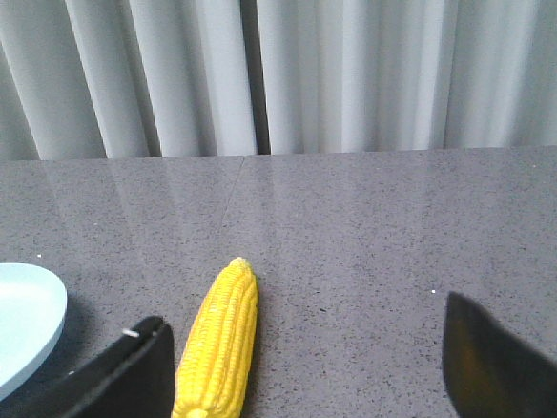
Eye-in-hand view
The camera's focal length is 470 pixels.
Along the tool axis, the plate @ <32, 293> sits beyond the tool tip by 29.3 cm.
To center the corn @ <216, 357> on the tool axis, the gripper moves 6.3 cm left and 13.4 cm down.
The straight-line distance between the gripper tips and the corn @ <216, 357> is 22.8 cm.
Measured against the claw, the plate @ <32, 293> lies left.
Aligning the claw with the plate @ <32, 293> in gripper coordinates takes 25.8 cm left and 15.2 cm down.
